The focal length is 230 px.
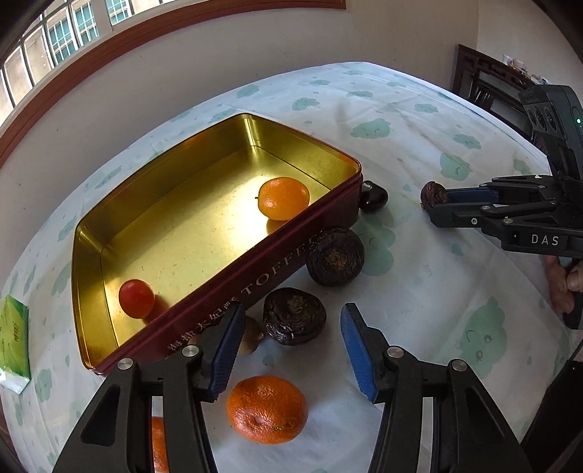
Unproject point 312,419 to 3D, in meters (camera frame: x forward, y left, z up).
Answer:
(0.102, -0.012, -0.106)

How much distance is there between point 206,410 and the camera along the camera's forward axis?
4.28 inches

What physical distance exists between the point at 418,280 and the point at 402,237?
0.040m

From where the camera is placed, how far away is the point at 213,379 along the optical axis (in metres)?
0.058

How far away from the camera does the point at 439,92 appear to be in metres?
0.391

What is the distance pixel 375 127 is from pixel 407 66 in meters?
1.144

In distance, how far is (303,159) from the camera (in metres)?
0.212

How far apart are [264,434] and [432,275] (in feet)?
0.499

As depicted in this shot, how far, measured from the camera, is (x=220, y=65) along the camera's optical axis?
48.7 centimetres

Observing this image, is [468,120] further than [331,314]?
Yes

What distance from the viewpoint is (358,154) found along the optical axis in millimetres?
241

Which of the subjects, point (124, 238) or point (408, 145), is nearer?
point (124, 238)

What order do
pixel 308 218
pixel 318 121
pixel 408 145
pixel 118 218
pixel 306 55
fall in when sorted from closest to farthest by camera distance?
pixel 308 218
pixel 118 218
pixel 408 145
pixel 318 121
pixel 306 55

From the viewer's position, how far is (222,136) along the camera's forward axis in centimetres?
24.3

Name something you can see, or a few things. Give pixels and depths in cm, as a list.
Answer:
- mandarin (267,409): 8.4 cm
- tomato (136,298): 13.9 cm
- tin (224,234): 19.3 cm

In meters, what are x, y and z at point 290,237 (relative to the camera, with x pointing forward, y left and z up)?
(0.132, 0.001, 0.000)

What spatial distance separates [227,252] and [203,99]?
1.852ft

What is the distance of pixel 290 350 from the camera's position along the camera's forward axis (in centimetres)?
13.0
